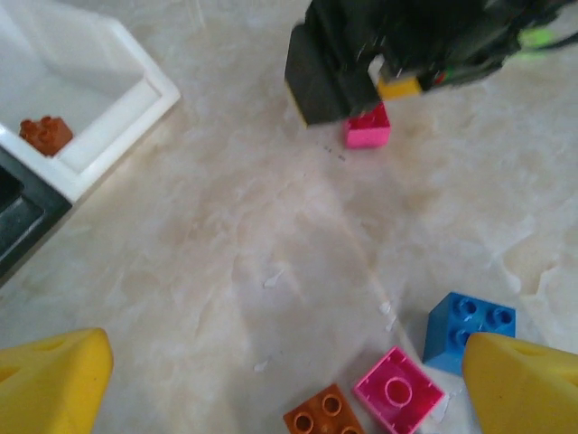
Q: To wedge a folded napkin into the gap between the blue brick at (461, 316) and the orange-brown lego at (323, 415), which side of the blue brick at (461, 316) should it go against, from the camera's view: left or right?
A: Left.
Q: If y coordinates were measured upward from the bottom edge of the photo, which of the blue brick at (461, 316) or the orange-brown lego at (323, 415) would have the larger y?
A: The blue brick.
Q: Is the orange-brown lego at (323, 415)'s center x pixel coordinate less than the blue brick at (461, 316)'s?
A: Yes.
Q: Which is safer from a crop that removes the top part of the photo, the blue brick at (461, 316) or the pink brick at (396, 391)?
A: The pink brick.
